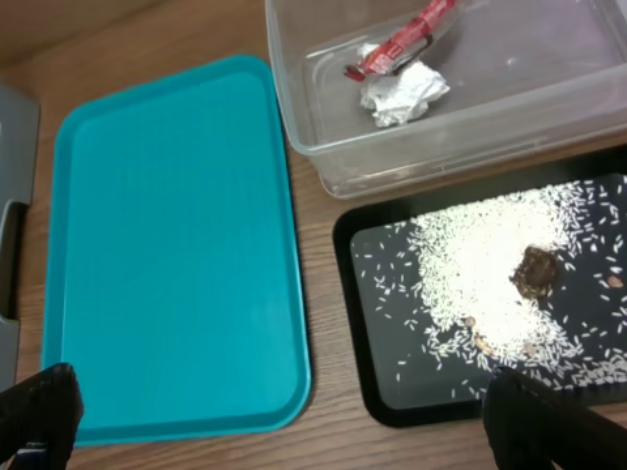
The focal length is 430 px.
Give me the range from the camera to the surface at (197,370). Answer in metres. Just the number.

0.418

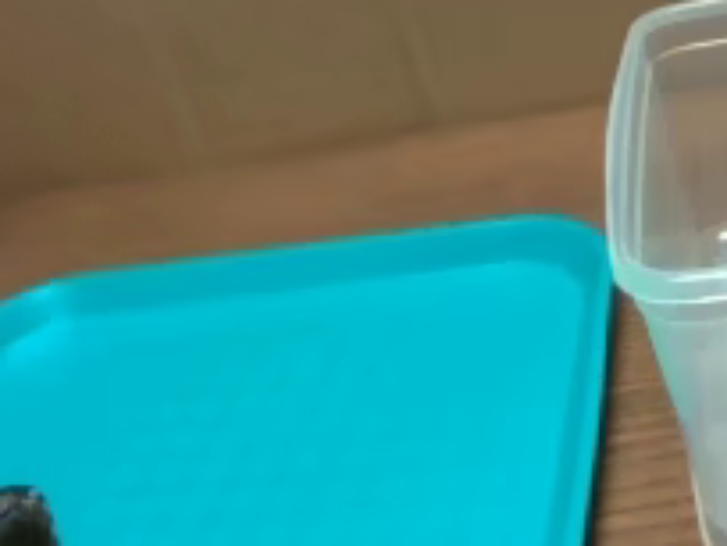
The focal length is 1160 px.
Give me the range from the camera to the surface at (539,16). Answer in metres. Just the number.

0.604

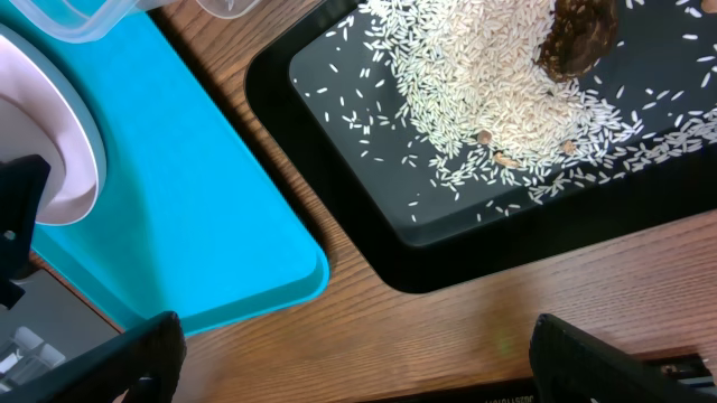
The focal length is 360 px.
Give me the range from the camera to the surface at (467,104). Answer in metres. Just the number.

0.216

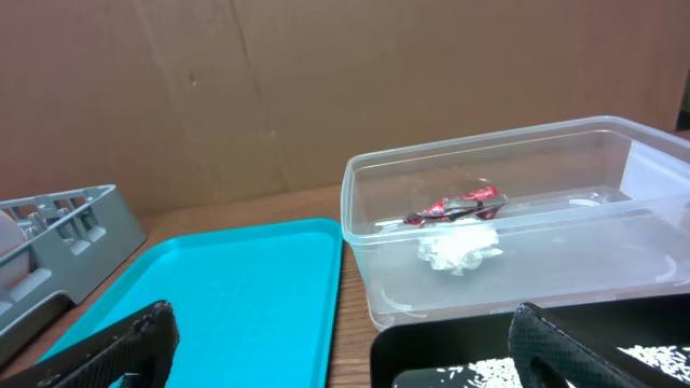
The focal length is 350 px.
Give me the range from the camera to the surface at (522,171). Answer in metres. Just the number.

0.437

